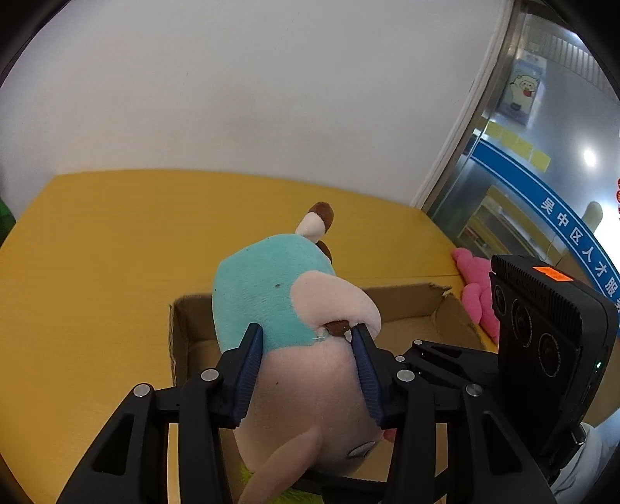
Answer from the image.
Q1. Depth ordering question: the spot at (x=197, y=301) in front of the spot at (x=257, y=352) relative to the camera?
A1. No

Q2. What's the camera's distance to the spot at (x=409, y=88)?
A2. Roughly 535 mm from the viewpoint.

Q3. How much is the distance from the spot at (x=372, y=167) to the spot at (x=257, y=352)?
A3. Close to 775 mm.

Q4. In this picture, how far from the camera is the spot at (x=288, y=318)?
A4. It's roughly 117 mm from the lens.

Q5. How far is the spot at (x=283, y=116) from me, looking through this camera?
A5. That's 522 mm.

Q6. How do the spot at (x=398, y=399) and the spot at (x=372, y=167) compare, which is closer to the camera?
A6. The spot at (x=398, y=399) is nearer the lens.

